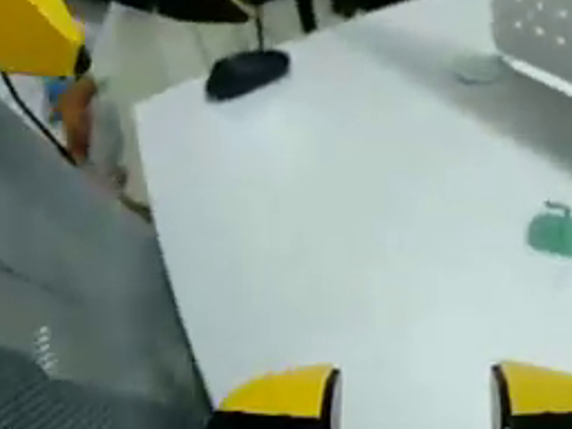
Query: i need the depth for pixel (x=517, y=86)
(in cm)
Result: 38.5 centimetres
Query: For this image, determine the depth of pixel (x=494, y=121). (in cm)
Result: 35.3 centimetres
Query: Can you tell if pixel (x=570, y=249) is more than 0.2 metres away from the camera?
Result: yep
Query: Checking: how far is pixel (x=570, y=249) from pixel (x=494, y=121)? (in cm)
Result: 15.3 centimetres
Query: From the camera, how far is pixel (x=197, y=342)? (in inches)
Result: 10.9 inches
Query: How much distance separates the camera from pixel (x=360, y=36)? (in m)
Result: 0.553 metres
